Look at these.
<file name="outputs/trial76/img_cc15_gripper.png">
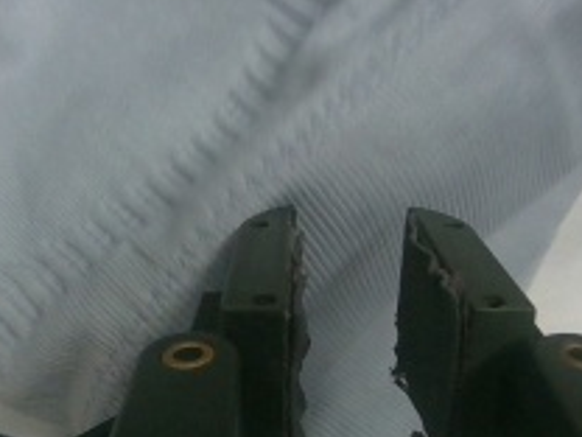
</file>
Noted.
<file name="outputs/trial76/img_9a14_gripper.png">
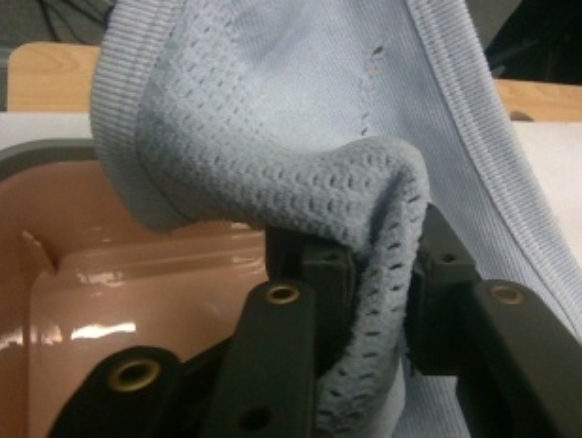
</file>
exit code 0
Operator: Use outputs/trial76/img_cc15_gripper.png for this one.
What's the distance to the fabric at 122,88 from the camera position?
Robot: 13.8 cm
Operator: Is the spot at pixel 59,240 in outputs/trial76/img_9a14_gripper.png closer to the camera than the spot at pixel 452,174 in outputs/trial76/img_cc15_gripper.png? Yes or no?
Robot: No
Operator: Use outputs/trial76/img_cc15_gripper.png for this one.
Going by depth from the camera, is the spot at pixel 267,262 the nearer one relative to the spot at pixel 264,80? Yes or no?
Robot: Yes
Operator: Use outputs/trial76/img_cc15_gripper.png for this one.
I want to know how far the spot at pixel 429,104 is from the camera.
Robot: 12.5 cm
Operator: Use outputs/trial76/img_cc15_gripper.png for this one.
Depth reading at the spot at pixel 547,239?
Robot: 16.7 cm
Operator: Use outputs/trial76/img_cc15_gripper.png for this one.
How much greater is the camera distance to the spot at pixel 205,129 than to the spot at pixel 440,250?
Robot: 4.1 cm
